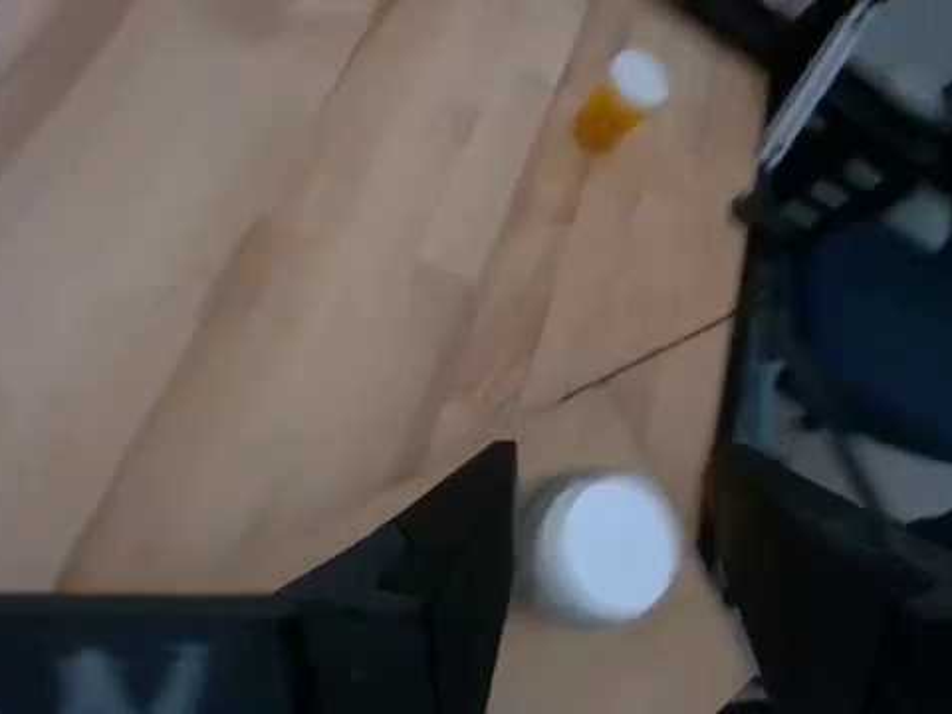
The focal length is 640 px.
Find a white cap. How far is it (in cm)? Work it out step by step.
Location: (601, 546)
Endpoints: (536, 548), (679, 548)
Size in pixels = 679 - 536 = 143 px
Actual size ~ 5.5 cm
Depth = focal length * actual size / size in pixels = 640 * 5.5 / 143 = 24.6 cm
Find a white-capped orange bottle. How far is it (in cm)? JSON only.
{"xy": [617, 100], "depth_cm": 44.8}
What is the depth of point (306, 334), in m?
0.36
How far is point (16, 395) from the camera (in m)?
0.29
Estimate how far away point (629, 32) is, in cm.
55.8
